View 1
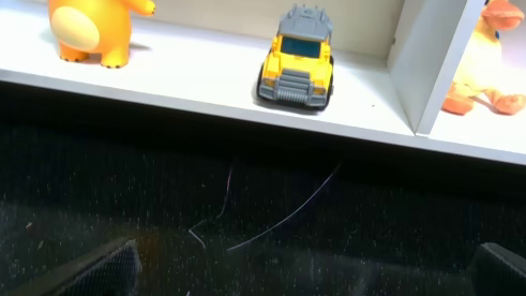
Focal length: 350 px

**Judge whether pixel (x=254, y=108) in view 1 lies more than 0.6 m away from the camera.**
no

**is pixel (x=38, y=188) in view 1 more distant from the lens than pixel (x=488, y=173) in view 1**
no

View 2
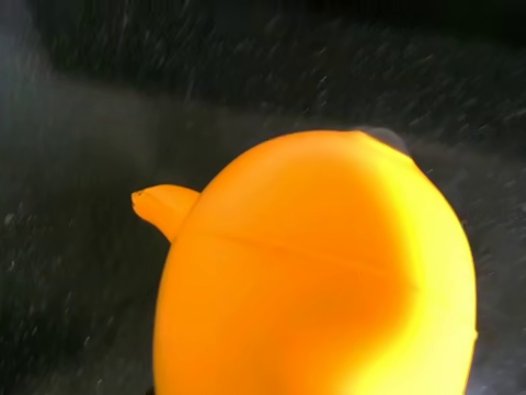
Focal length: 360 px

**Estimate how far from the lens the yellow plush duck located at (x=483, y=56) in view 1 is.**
Maybe 0.322 m.

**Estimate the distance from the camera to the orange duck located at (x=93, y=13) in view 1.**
Close to 0.296 m.

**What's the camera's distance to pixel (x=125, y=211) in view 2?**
Approximately 0.202 m.

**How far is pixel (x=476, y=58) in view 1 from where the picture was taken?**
0.323 m.

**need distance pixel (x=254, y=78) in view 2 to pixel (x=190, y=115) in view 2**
That's roughly 0.046 m.

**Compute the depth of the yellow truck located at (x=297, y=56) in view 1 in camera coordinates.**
The depth is 0.279 m.

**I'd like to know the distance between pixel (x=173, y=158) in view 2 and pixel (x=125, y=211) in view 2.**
My estimate is 0.040 m.

